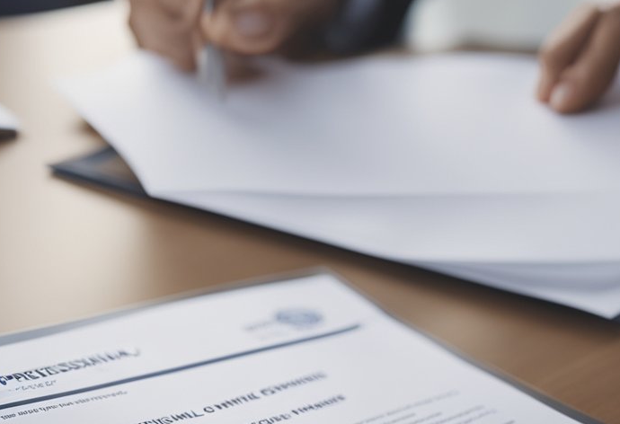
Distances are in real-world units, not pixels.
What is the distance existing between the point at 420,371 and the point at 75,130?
397 millimetres

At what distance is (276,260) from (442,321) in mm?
107

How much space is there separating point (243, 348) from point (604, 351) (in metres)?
0.17

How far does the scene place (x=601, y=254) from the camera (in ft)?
1.67

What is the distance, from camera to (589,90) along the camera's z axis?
0.71 m

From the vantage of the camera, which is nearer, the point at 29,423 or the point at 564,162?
the point at 29,423

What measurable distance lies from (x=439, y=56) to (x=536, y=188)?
321mm

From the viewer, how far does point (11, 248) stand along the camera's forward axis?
0.54 metres

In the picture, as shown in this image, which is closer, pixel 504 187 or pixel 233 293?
pixel 233 293

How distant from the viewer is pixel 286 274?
20.4 inches

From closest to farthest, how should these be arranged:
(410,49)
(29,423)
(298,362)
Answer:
1. (29,423)
2. (298,362)
3. (410,49)

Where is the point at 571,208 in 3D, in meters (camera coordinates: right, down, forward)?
(0.15, 0.00, 0.56)

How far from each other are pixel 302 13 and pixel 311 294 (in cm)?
40

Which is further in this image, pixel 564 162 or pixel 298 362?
pixel 564 162

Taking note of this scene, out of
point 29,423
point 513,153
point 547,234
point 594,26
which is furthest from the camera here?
point 594,26

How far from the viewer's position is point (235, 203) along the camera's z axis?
583 millimetres

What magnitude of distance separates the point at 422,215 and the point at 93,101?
28 cm

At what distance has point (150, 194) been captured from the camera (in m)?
0.58

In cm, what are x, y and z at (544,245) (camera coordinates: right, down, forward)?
(13, 2, 52)

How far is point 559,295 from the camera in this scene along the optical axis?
49 centimetres

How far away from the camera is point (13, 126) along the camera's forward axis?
70cm

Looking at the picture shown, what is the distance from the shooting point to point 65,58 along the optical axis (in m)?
0.90

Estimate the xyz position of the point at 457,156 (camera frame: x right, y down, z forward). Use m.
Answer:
(0.10, -0.04, 0.63)
